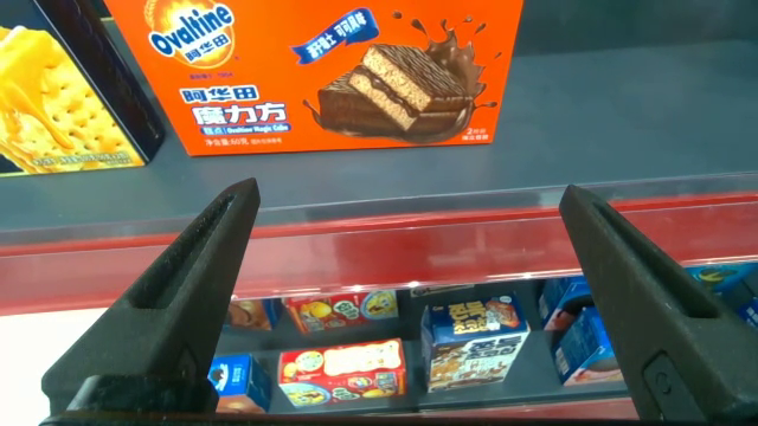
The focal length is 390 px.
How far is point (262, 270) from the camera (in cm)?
18.6
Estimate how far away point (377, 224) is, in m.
0.18
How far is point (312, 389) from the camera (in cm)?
43.7
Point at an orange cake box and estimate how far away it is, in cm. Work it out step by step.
Location: (348, 372)
Edge pixels: (278, 381), (405, 366)
Size in pixels = sqrt((405 - 278)**2 + (381 - 366)**2) = 128 px
True size ~ 14.0 cm
Distance from the camera = focal length * true size / size in pixels = 390 * 14.0 / 128 = 42.7 cm
